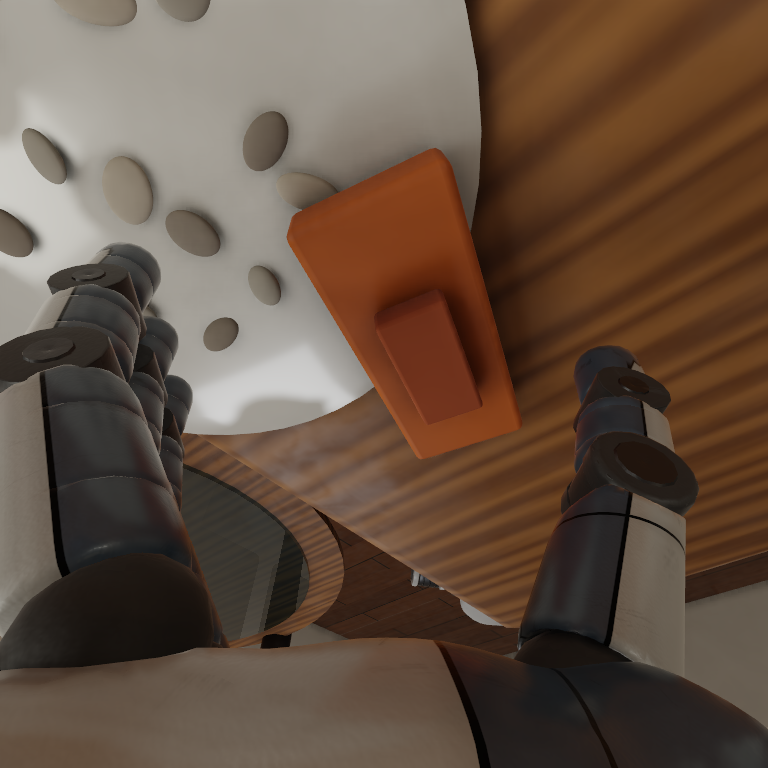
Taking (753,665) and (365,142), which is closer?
(365,142)

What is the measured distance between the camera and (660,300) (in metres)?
0.190

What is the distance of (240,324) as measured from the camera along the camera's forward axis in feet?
0.606

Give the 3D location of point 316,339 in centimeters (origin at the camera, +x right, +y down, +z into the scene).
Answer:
(-3.2, -2.1, 19.0)

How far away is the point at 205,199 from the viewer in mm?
152

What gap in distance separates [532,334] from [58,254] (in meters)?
0.212

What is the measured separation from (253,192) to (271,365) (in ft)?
0.260

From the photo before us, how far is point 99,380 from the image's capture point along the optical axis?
6.4cm

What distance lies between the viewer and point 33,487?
0.153ft

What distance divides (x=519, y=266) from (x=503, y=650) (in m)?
2.947

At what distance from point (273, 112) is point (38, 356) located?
111 mm

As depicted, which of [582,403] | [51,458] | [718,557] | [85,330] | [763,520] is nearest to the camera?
[51,458]

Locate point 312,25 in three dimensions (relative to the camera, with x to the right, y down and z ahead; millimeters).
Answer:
(-22, -109, 122)

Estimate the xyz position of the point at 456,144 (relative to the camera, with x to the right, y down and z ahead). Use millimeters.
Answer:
(26, -85, 143)

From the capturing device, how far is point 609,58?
0.135 m

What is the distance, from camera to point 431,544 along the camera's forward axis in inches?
12.50

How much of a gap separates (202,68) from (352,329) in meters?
0.097

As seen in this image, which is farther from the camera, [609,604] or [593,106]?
[593,106]

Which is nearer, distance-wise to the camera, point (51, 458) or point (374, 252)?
point (51, 458)

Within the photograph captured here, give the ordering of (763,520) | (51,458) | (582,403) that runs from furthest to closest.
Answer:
(763,520), (582,403), (51,458)

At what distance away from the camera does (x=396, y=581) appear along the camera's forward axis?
1.946 m

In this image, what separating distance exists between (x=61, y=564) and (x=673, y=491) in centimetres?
10.0

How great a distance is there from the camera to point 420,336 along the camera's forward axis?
0.151m
